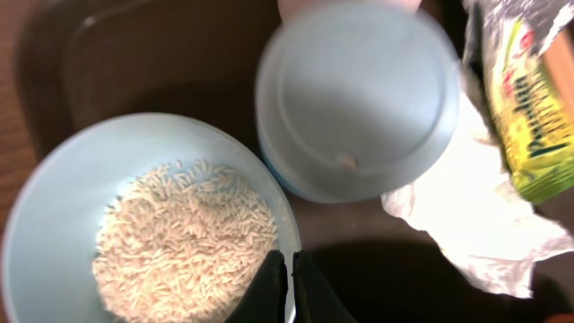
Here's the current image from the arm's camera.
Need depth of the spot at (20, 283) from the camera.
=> Looks like 4.4 in.
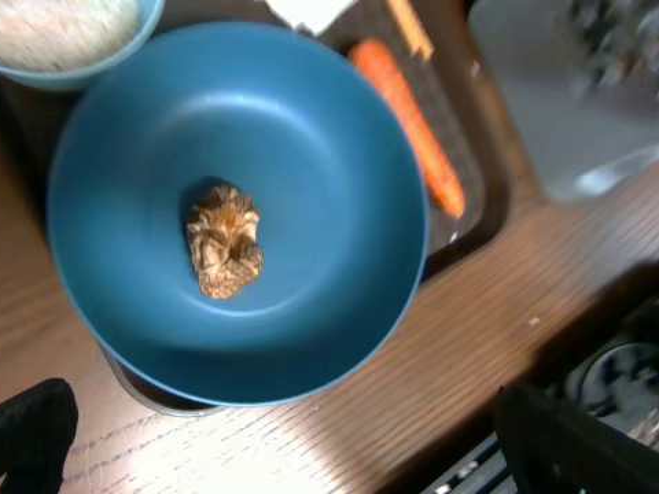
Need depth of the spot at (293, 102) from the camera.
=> Looks like 10.8 in.
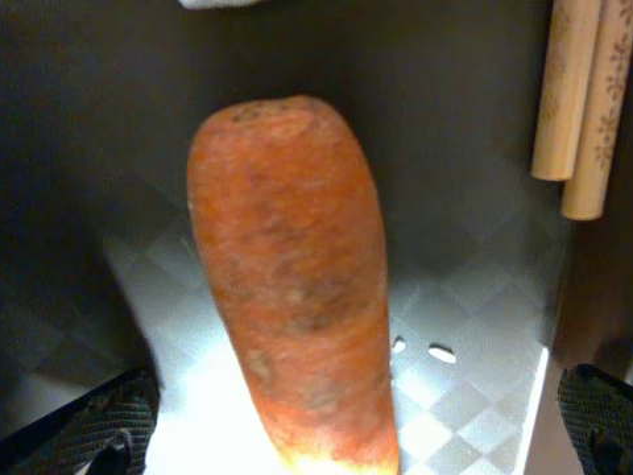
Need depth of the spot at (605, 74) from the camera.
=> Looks like 2.8 in.
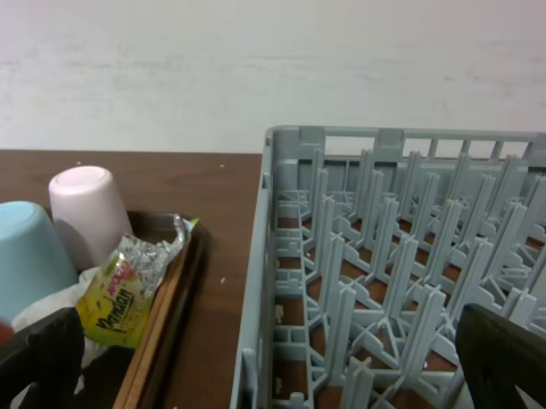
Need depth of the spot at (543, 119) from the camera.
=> Looks like 22.8 in.
